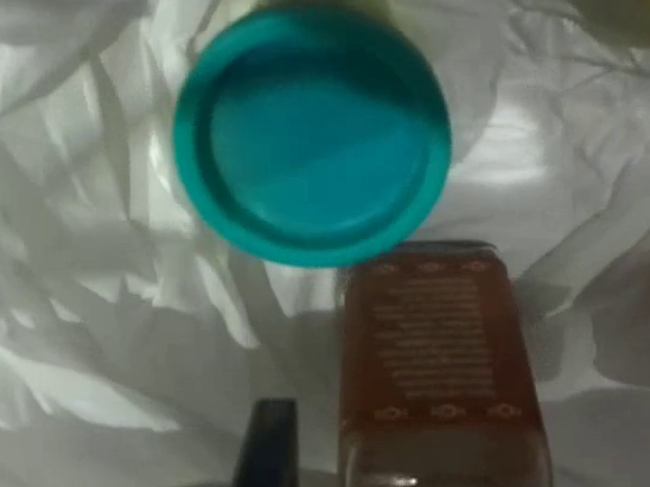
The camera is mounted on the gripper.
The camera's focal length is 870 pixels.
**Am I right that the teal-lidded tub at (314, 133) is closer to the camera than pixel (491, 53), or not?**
Yes.

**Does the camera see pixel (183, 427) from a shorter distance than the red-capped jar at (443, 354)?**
No.

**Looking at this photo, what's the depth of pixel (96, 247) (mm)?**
235 mm.

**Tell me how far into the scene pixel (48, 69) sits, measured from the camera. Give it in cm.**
21.0 cm.

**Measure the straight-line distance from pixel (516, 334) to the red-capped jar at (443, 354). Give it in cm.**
2.0 cm.

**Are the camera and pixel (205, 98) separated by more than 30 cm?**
No.

